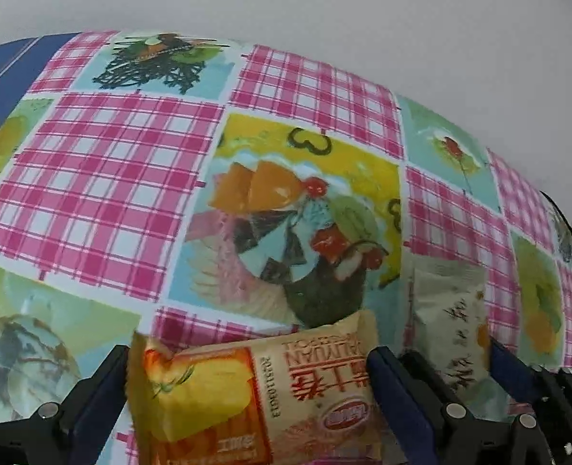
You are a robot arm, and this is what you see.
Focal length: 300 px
Checking: how far is the orange-and-tan snack packet at (251, 413) from the surface at (64, 260)? Answer in inches. Best guess: 4.2 in.
Say how far the patterned tablecloth at (98, 188) is from the pale packet at (450, 322). Answer in inches. I'd say 7.6 in.
Estimate the distance between the camera and the pale packet at (450, 322). Answer in inches. About 5.1 in.
how far apart the surface at (474, 363) and the surface at (269, 389)
Answer in inches. Best guess: 4.5 in.
What's the camera's distance to the surface at (468, 284)? Answer in inches. The camera is 5.6 in from the surface at (468, 284).
Checking: how far is the surface at (64, 260) from my camera right now? Answer in inches. The camera is 4.3 in from the surface at (64, 260).
What distance separates the orange-and-tan snack packet at (251, 413) from the camera? Answer in inches. About 3.2 in from the camera.
